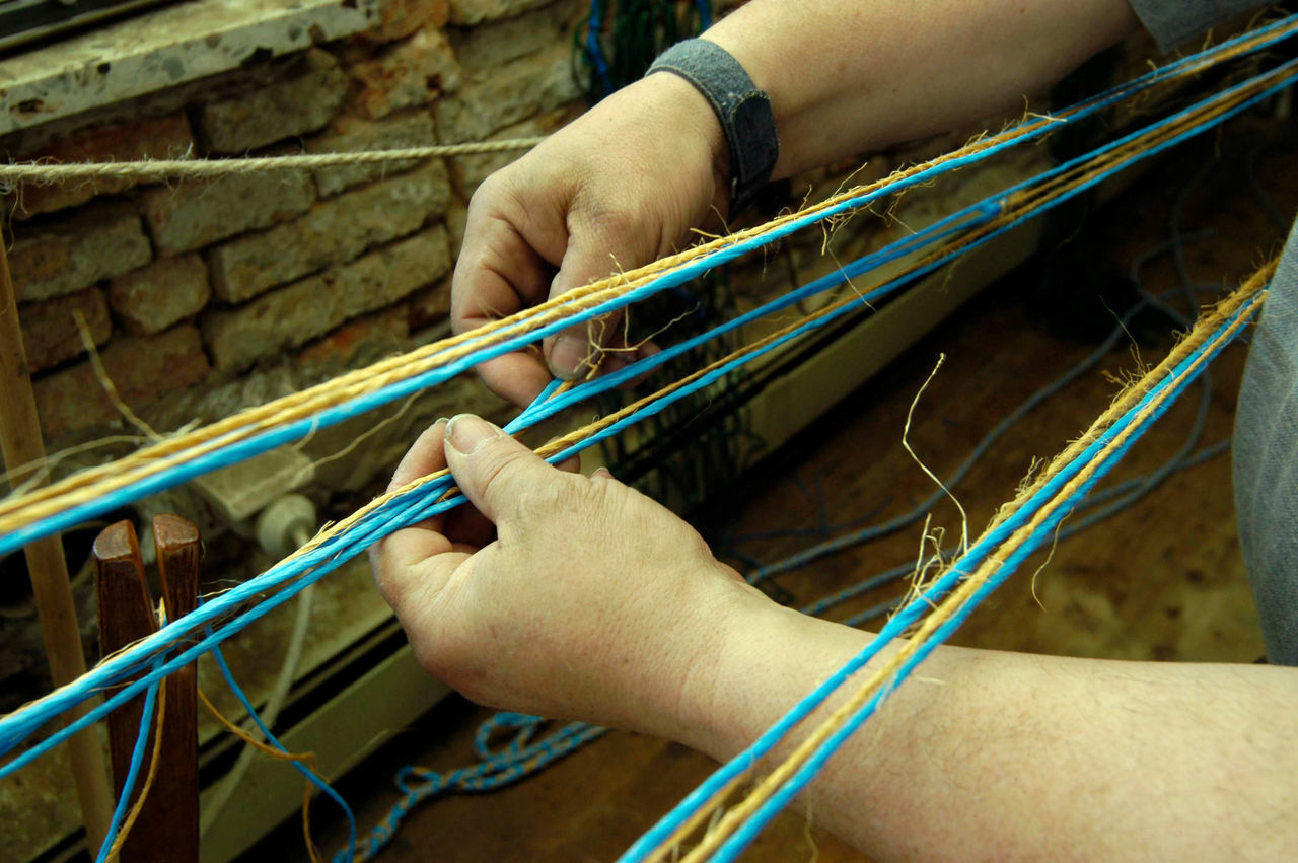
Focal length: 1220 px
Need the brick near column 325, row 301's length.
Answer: 0.230 meters
